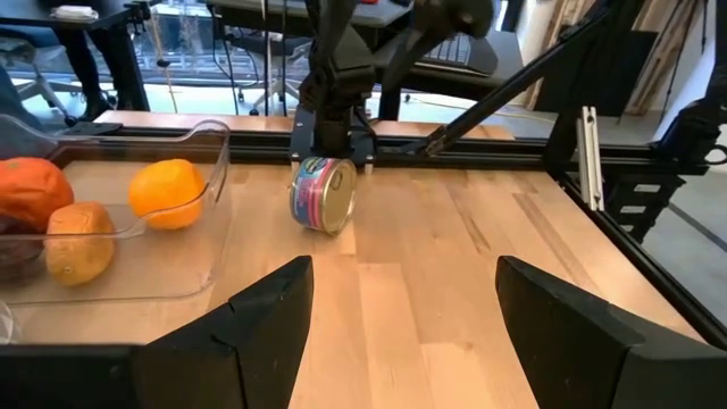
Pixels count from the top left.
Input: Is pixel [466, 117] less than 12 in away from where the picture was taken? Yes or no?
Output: no
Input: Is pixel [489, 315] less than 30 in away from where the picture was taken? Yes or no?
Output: yes
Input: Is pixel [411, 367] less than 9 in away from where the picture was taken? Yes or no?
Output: no
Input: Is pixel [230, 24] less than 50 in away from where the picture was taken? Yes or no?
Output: yes
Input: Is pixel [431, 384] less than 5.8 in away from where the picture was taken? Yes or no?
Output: no
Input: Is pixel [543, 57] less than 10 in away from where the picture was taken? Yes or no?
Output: no
